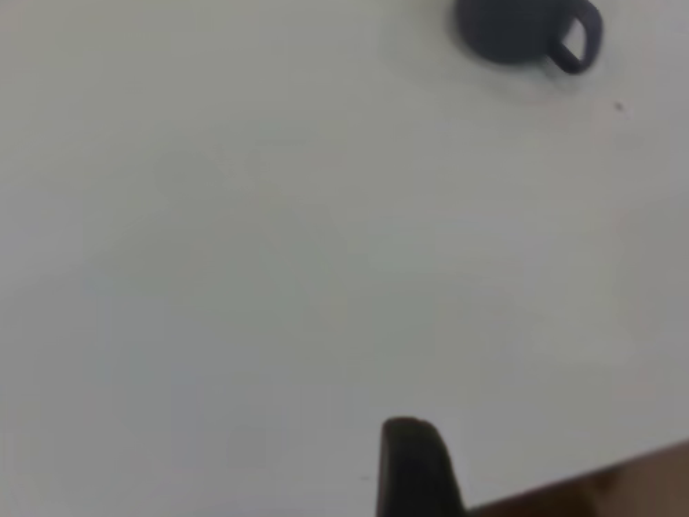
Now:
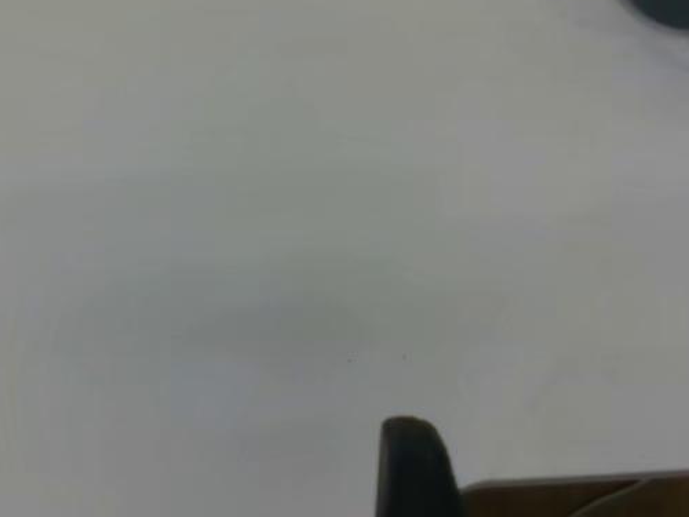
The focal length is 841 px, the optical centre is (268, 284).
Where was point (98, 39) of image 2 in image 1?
[4, 182]
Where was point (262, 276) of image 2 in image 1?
[207, 377]
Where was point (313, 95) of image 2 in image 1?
[213, 195]
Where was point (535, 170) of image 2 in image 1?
[419, 224]
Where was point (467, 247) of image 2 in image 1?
[378, 309]
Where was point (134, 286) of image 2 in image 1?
[96, 413]
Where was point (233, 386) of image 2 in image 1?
[206, 485]
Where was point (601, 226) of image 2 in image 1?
[485, 264]
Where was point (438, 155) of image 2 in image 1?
[335, 228]
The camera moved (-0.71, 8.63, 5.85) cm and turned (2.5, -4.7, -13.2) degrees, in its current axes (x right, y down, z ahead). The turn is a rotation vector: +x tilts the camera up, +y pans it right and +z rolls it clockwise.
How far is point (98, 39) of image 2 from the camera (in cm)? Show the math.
Match in image 1: (4, 182)
Lens distortion: small
Corrected for the turn = (4, 182) rotated by (-2.5, 4.7, 13.2) degrees = (104, 172)
Shift in y = 172 - 39 = 133 px
Pixels from centre = 172 - 284 = -112 px
Depth = (focal length · move down - pixels from centre · move ahead) / shift = (841 · 8.63 - (-112) · 5.85) / 133 = (7257.83 - (-655.2)) / 133 = 7913.03 / 133 = 59.5 cm
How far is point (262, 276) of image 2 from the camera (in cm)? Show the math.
Match in image 1: (207, 377)
Lens distortion: small
Corrected for the turn = (207, 377) rotated by (-2.5, 4.7, 13.2) degrees = (251, 405)
Shift in y = 405 - 276 = 129 px
Pixels from centre = 405 - 284 = 121 px
Depth = (focal length · move down - pixels from centre · move ahead) / shift = (841 · 8.63 - 121 · 5.85) / 129 = (7257.83 - 707.85) / 129 = 6549.98 / 129 = 50.8 cm
